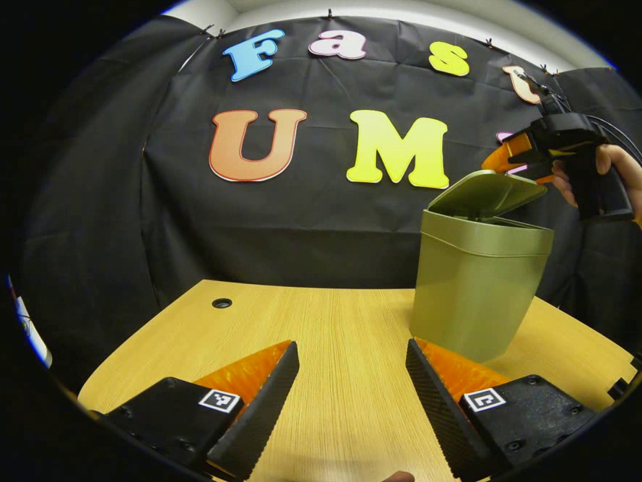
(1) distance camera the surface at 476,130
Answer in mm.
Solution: 646 millimetres.
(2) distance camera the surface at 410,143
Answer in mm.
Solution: 644 millimetres.
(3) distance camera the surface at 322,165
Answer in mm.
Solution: 640 millimetres.
